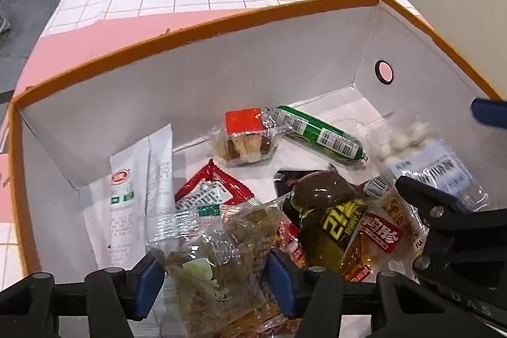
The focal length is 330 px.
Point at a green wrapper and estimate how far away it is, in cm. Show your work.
Pixel: (328, 139)
Edges: (313, 148), (325, 122)
Apparent size = sqrt((325 - 313)**2 + (148 - 122)**2) = 29 px
Physical size ~ 2.3 cm
Depth = focal length * physical size / apparent size = 330 * 2.3 / 29 = 26.2 cm
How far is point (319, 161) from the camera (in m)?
0.268
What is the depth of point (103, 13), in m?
0.418
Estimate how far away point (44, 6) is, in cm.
126.2
